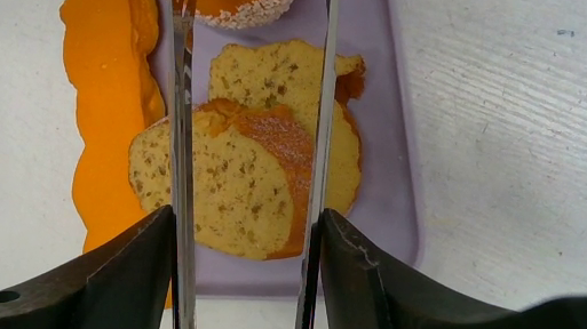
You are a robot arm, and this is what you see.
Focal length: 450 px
<question>To bring the slice seen at column 251, row 152 to the tray seen at column 383, row 211, should the robot move it toward the left or the right side of the image?</question>
<answer>Right</answer>
<question>Does the tray seen at column 383, row 211 need to move down or up in the image so that it reaches the slice seen at column 251, row 152?</question>
<answer>Up</answer>
